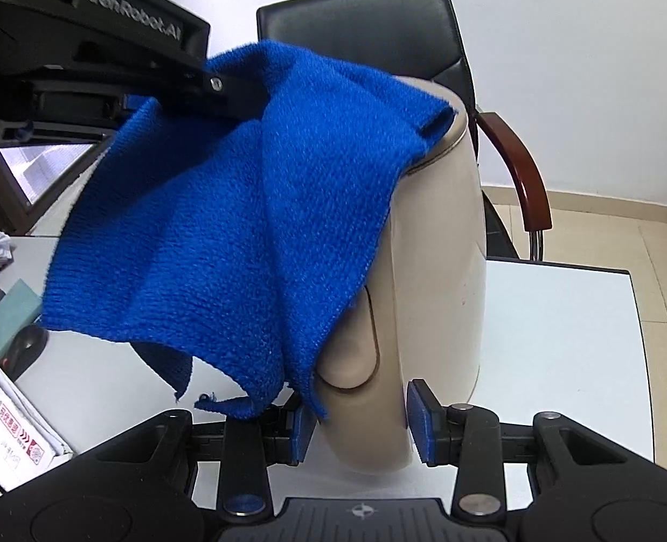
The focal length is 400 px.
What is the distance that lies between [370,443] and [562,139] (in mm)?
1626

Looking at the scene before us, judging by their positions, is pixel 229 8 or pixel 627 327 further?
pixel 229 8

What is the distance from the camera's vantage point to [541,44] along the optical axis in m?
1.120

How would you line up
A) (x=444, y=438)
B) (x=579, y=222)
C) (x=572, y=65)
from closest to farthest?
1. (x=444, y=438)
2. (x=572, y=65)
3. (x=579, y=222)

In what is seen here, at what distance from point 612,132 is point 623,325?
1.464 meters

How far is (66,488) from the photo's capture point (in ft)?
0.168

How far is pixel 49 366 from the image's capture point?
0.318 meters

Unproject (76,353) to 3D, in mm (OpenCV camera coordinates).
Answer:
(-247, 73, 321)

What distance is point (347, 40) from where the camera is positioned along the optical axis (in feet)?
2.516

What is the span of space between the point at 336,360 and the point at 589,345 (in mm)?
212

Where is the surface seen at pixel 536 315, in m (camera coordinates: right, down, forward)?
(0.141, 0.030, 0.253)

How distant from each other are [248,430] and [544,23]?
4.988 ft

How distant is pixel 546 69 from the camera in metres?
1.180

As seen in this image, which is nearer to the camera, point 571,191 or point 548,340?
point 548,340

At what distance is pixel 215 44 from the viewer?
1487 mm

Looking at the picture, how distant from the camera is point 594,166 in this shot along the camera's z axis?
4.483 feet

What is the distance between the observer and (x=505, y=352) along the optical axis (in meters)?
0.240

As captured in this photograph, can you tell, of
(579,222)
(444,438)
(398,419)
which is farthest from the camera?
(579,222)

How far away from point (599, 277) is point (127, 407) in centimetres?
37.8

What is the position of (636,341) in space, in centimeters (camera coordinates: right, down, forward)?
(20.8, 4.6, 21.7)

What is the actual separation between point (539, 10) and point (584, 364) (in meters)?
1.369

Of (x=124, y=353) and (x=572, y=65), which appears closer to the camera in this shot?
(x=124, y=353)

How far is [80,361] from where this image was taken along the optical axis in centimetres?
31.2
